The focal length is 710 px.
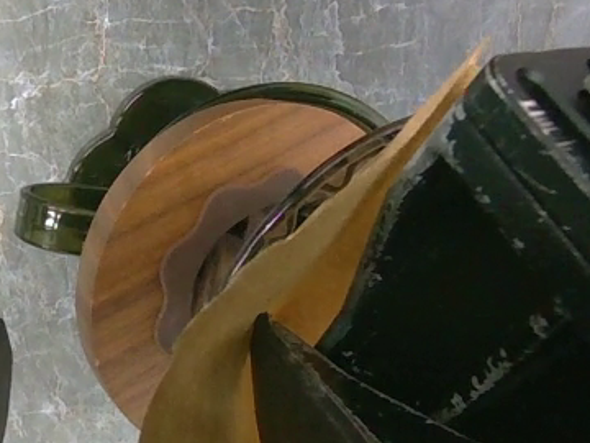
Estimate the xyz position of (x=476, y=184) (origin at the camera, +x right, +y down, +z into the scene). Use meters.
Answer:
(0.019, -0.004, 0.083)

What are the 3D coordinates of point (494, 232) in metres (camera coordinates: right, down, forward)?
(0.024, 0.002, 0.096)

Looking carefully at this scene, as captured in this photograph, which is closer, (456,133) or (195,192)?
(456,133)

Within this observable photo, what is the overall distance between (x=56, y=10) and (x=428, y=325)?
0.611ft

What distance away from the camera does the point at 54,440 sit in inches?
11.13

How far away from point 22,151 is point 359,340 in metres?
0.170

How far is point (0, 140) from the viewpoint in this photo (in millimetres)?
241

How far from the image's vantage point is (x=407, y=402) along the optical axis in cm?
11.7

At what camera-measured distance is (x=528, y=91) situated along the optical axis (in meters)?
0.081

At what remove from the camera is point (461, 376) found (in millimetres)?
106

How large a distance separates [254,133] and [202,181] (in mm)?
17

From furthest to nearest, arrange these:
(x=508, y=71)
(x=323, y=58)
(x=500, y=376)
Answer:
(x=323, y=58)
(x=500, y=376)
(x=508, y=71)

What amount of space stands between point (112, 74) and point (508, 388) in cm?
19.4

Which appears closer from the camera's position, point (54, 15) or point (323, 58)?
point (54, 15)

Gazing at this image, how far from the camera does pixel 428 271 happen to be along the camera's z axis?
0.106 meters

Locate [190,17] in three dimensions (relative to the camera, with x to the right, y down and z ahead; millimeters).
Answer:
(-39, -75, 261)

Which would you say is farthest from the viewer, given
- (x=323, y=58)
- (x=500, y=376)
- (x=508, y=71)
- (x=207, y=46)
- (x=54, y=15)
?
(x=323, y=58)

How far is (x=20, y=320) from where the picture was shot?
0.262 meters

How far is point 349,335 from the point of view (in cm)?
12.4

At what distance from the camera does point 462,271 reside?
0.102m

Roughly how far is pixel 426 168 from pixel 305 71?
0.666ft
